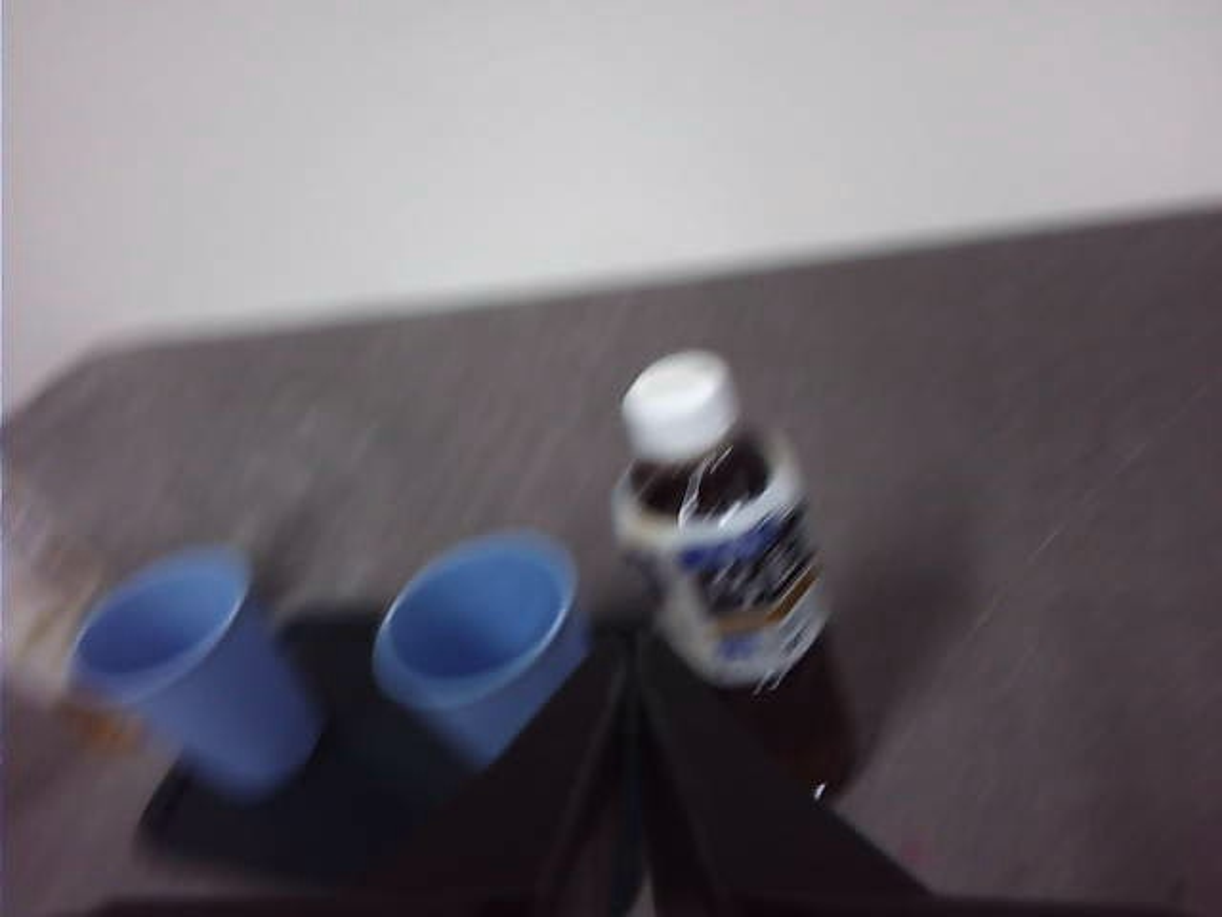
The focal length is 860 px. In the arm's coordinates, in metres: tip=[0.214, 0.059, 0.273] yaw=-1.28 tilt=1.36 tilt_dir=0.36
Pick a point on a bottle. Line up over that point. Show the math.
Bottle: at (711, 501)
Spot straight below the gripper: below the image
Gap right in the image: about 0.005 m
Gap up in the image: about 0.124 m
Image right, in the arm's axes = (cos(yaw), sin(yaw)) = (cos(-1.28), sin(-1.28)) = (0.287, -0.958)
Image up, in the arm's axes = (-sin(yaw), cos(yaw)) = (0.958, 0.287)
Move = gap right * image right + gap up * image up = 0.005 * (0.287, -0.958) + 0.124 * (0.958, 0.287) = (0.120, 0.031) m
New position = tip + move = (0.214, 0.059) + (0.120, 0.031) = (0.334, 0.090) m
Distance to move = sqrt(0.120^2 + 0.031^2) = 0.124 m
Lined up already (within 0.02 m)? 0.124 >= 0.02, so no
